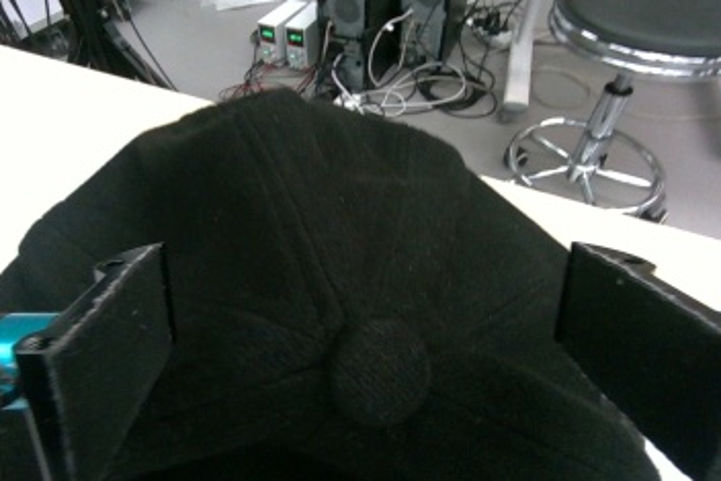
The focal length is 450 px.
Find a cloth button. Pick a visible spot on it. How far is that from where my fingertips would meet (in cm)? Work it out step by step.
Where the fingertips would meet: pixel (352, 267), depth: about 11.2 cm
Cloth button: pixel (375, 369), depth: about 7.9 cm
Ahead = object depth - fingertip depth = 7.9 - 11.2 = -3.3 cm
Right of the fingertips: about 0.2 cm
Down from the fingertips: about 1.6 cm
Distance = sqrt(ahead^2 + right^2 + down^2) = sqrt((-3.3)^2 + 0.2^2 + 1.6^2) = 3.7 cm
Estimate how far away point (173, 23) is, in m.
1.931
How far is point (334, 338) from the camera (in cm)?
8.4
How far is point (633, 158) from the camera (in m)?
1.133
